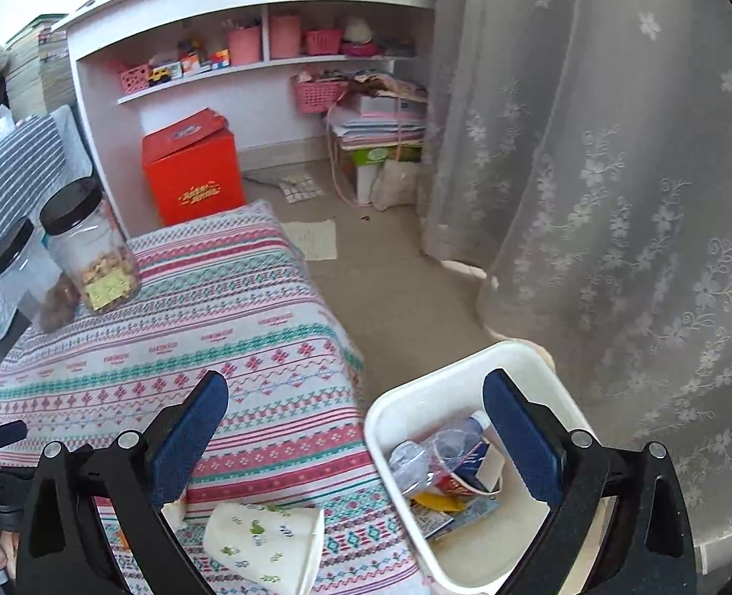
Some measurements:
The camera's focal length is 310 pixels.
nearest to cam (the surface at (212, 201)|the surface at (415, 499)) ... The surface at (415, 499).
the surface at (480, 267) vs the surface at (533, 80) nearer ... The surface at (533, 80).
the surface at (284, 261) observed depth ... 0.40 m.
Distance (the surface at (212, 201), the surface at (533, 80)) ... 0.83 m.
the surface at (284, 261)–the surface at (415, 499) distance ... 0.39 m.
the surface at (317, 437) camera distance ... 0.26 m.
